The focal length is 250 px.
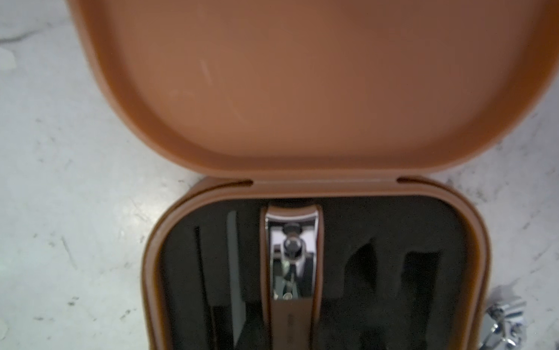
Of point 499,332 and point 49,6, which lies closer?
point 49,6

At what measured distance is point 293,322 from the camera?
0.08 meters

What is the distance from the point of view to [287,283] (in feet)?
0.24

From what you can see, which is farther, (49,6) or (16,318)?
(16,318)

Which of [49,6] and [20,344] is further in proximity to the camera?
[20,344]

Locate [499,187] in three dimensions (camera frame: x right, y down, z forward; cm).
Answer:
(7.5, 0.4, 8.4)

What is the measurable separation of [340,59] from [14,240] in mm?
114

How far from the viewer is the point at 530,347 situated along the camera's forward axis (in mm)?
102

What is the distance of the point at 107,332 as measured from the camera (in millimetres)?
94

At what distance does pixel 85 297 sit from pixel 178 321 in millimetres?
37

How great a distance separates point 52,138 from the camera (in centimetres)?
7.6

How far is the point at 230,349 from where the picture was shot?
0.287 feet

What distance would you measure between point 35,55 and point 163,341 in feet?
0.28

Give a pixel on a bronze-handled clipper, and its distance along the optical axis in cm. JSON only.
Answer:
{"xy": [293, 308], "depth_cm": 7.5}

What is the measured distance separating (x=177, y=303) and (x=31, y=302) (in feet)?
0.18

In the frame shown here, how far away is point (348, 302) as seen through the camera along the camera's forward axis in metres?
0.08

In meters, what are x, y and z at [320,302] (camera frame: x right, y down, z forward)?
(0.014, 0.039, 0.083)

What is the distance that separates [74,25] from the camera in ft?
0.21
